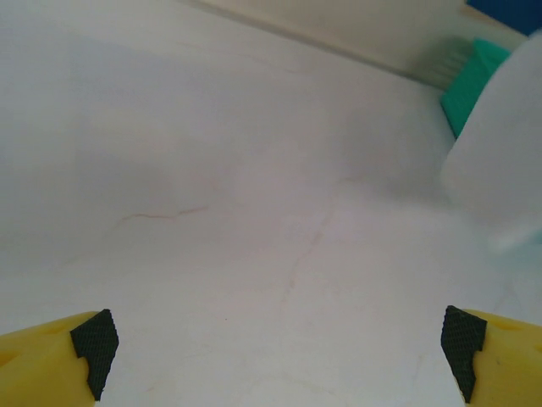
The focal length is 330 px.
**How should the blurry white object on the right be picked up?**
Move the gripper to the right to get a clearer view of it first, then close the fingers on it gently.

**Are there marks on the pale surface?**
Yes, faint reddish-brown ones.

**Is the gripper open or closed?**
The gripper is open, with its two fingers wide apart.

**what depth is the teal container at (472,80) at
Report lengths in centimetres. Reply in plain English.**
Around 53.4cm.

